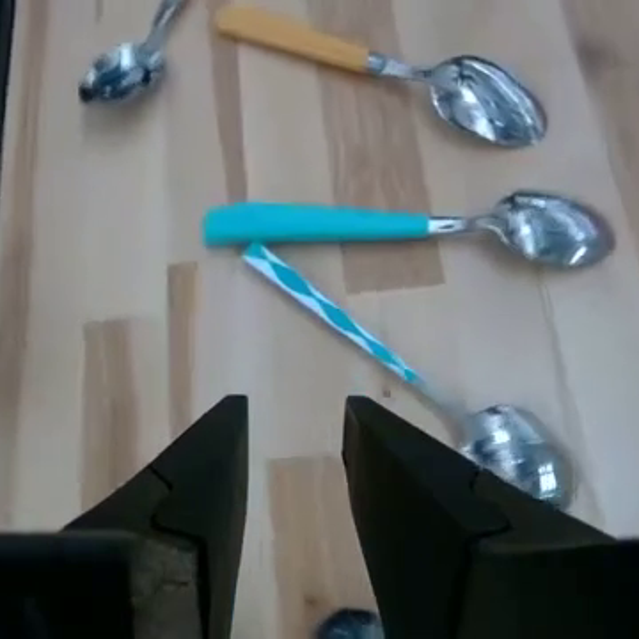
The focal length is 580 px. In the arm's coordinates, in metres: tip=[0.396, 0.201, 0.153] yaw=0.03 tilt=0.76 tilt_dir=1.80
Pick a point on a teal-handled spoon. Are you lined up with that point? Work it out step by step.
Teal-handled spoon: pixel (377, 226)
Spot straight below the gripper: (332, 495)
Gap right in the image ~ 0.029 m
Gap up in the image ~ 0.121 m
Image right, in the arm's axes = (cos(yaw), sin(yaw)) = (cos(0.03), sin(0.03)) = (1.000, 0.030)
Image up, in the arm's axes = (-sin(yaw), cos(yaw)) = (-0.030, 1.000)
Move = gap right * image right + gap up * image up = 0.029 * (1.000, 0.030) + 0.121 * (-0.030, 1.000) = (0.025, 0.122) m
New position = tip + move = (0.396, 0.201) + (0.025, 0.122) = (0.421, 0.323) m
Distance to move = sqrt(0.025**2 + 0.122**2) = 0.125 m
Lined up (within 0.02 m)? 0.125 >= 0.02, so no
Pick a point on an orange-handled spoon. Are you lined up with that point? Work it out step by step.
Orange-handled spoon: pixel (377, 64)
Spot straight below the gripper: (332, 495)
Gap right in the image ~ 0.037 m
Gap up in the image ~ 0.218 m
Image right, in the arm's axes = (cos(yaw), sin(yaw)) = (cos(0.03), sin(0.03)) = (1.000, 0.030)
Image up, in the arm's axes = (-sin(yaw), cos(yaw)) = (-0.030, 1.000)
Move = gap right * image right + gap up * image up = 0.037 * (1.000, 0.030) + 0.218 * (-0.030, 1.000) = (0.030, 0.219) m
New position = tip + move = (0.396, 0.201) + (0.030, 0.219) = (0.426, 0.420) m
Distance to move = sqrt(0.030**2 + 0.219**2) = 0.221 m
Lined up (within 0.02 m)? 0.221 >= 0.02, so no
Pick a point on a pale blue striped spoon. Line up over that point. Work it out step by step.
Pale blue striped spoon: pixel (350, 327)
Spot straight below the gripper: (332, 495)
Gap right in the image ~ 0.012 m
Gap up in the image ~ 0.073 m
Image right, in the arm's axes = (cos(yaw), sin(yaw)) = (cos(0.03), sin(0.03)) = (1.000, 0.030)
Image up, in the arm's axes = (-sin(yaw), cos(yaw)) = (-0.030, 1.000)
Move = gap right * image right + gap up * image up = 0.012 * (1.000, 0.030) + 0.073 * (-0.030, 1.000) = (0.010, 0.073) m
New position = tip + move = (0.396, 0.201) + (0.010, 0.073) = (0.406, 0.274) m
Distance to move = sqrt(0.010**2 + 0.073**2) = 0.074 m
Lined up already (within 0.02 m)? 0.074 >= 0.02, so no
